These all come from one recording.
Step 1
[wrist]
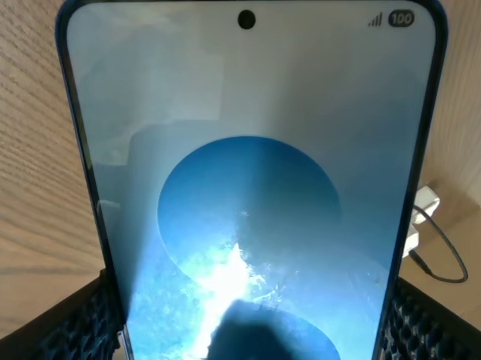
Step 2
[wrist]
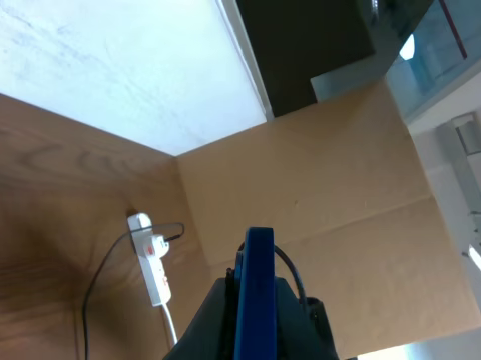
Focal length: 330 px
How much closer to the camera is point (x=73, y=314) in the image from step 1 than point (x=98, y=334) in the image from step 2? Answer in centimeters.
45.6 cm.
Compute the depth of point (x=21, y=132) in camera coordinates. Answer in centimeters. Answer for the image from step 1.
14.6 cm.
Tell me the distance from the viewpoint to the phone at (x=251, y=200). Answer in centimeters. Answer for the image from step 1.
7.8 cm.
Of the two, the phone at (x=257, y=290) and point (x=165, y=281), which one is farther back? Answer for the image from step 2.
Point (x=165, y=281).
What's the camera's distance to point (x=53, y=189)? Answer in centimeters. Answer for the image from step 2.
54.7 cm.
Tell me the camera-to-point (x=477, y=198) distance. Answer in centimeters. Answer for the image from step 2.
291.8 cm.
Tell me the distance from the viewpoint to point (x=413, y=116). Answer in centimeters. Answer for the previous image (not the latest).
6.7 cm.
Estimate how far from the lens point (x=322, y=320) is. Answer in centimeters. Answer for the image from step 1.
9.0 cm.
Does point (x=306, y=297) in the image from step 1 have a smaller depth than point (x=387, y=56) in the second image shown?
Yes.
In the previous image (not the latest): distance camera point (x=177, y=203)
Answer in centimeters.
7.9 cm.
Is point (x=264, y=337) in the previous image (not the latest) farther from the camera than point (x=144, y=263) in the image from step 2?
No.
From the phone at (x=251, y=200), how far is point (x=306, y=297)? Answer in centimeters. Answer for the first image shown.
3.2 cm.
